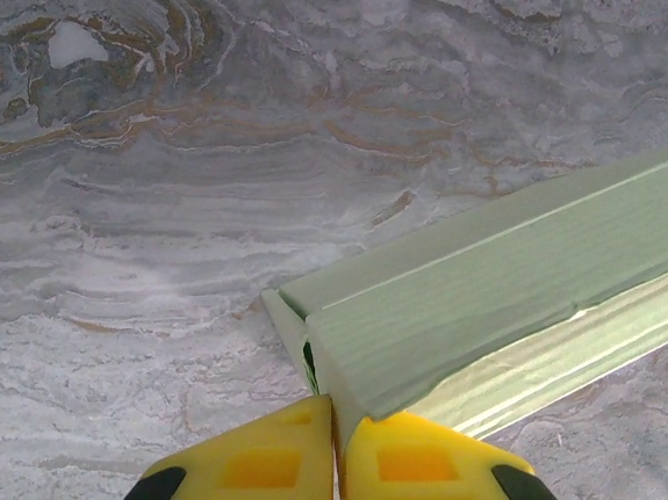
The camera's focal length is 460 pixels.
### camera to the spot at [14, 9] distance pls
Approx. 17.4 cm.

### In this image, which is closer: the spot at [509, 440] or the spot at [171, 414]?
The spot at [171, 414].

### How much distance separates the camera from the spot at [87, 498]?
Approx. 18.4 cm.

### The spot at [109, 258] is how far from the camera?
Approx. 18.4 cm.

### Can you tell how far the spot at [58, 128] is from the camera?
Approx. 17.9 cm.

